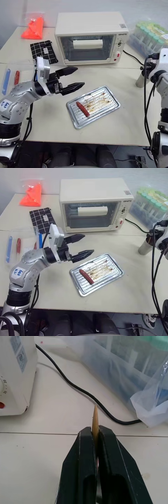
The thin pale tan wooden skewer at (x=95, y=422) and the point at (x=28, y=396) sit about 18.0 cm from each other.
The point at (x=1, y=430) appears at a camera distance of 22.7 cm.
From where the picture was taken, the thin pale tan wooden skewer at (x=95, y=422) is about 9.0 cm away.
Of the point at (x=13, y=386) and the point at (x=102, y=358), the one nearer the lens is the point at (x=13, y=386).
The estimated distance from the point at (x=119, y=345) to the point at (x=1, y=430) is 27.3 cm.
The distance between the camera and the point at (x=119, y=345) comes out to 28.1 cm.
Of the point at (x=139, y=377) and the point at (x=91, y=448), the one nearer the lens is the point at (x=91, y=448).
